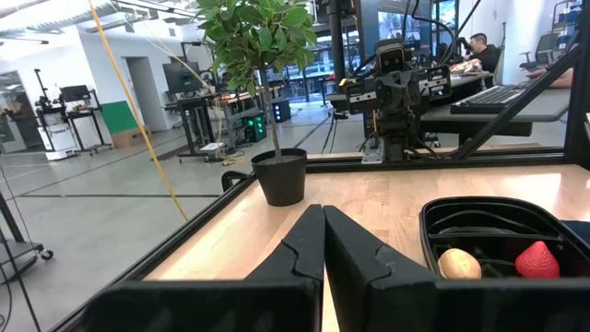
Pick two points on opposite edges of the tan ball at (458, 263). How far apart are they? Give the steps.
True size ~ 4.5 cm
Edge pixels: (437, 263), (479, 263)
Size in the image = 479 - 437 = 42 px
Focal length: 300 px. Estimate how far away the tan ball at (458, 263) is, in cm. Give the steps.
Distance from the camera = focal length * true size / size in the image = 300 * 4.5 / 42 = 32.1 cm
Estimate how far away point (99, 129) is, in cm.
604.9
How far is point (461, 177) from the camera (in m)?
0.636
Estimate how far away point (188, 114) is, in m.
5.127
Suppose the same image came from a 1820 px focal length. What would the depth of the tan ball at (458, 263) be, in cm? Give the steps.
Distance from the camera = focal length * true size / size in the image = 1820 * 4.5 / 42 = 195.0 cm
